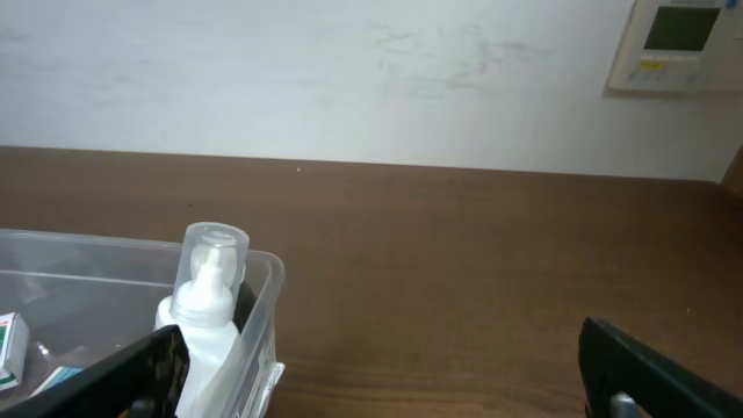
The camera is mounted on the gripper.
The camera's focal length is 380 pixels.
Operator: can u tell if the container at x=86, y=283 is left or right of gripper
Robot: The answer is left.
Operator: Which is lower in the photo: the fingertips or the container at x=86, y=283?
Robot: The fingertips are lower in the photo.
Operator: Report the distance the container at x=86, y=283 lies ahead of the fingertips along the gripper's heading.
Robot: 0.139 m forward.
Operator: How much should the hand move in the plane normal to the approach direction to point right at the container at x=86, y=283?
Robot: It's 0.195 m left and 0.083 m down in the gripper's frame.
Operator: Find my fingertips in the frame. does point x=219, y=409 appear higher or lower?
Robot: In the frame, point x=219, y=409 appears lower than the fingertips.
